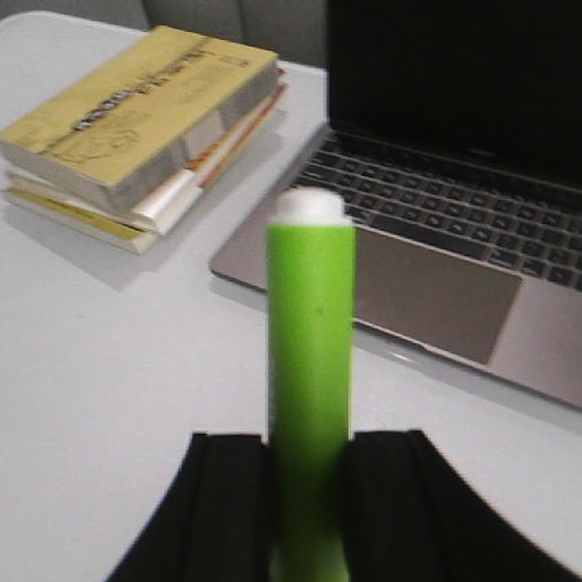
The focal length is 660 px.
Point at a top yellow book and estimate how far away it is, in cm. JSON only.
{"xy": [128, 126], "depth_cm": 53.6}
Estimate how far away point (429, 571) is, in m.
0.082
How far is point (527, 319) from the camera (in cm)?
45.3
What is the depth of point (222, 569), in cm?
8.1
